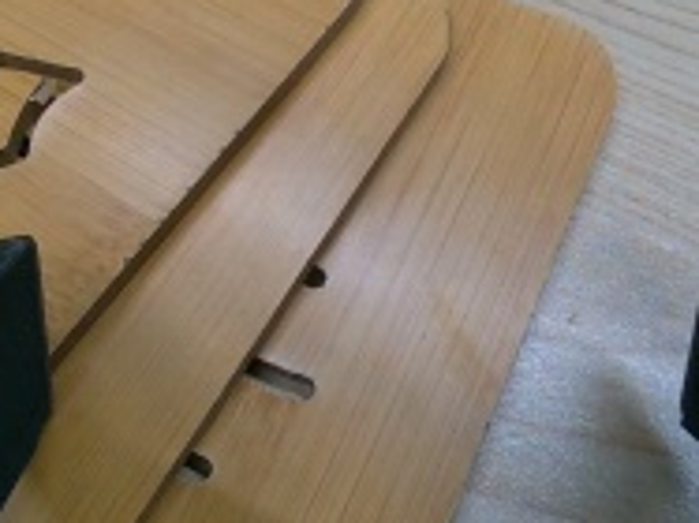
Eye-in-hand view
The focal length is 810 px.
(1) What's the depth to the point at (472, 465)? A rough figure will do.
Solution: It's roughly 0.11 m from the lens.
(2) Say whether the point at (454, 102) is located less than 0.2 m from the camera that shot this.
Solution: yes
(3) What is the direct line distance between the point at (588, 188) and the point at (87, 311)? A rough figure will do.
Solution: Around 0.07 m, point to point.
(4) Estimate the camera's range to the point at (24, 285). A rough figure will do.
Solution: Estimated at 0.08 m.
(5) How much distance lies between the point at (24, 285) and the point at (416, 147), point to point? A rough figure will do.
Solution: approx 0.06 m
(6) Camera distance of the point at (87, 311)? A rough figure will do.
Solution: It's roughly 0.10 m from the lens.
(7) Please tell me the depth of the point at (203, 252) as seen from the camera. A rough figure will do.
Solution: That's 0.11 m.
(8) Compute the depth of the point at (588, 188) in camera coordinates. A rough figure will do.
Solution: Roughly 0.12 m.
